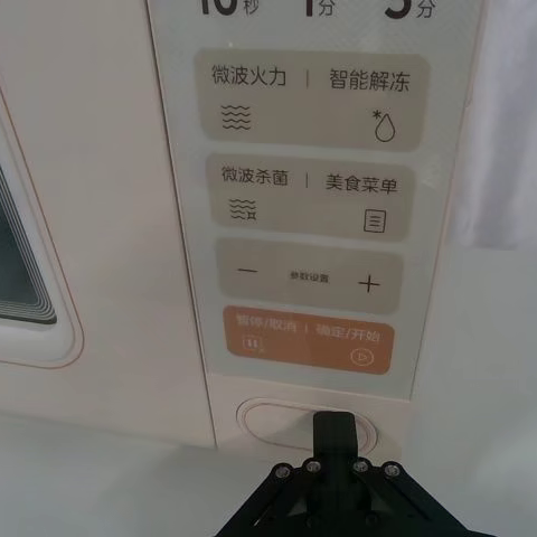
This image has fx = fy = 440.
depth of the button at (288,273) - 0.138 metres
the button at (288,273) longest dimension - 0.057 metres
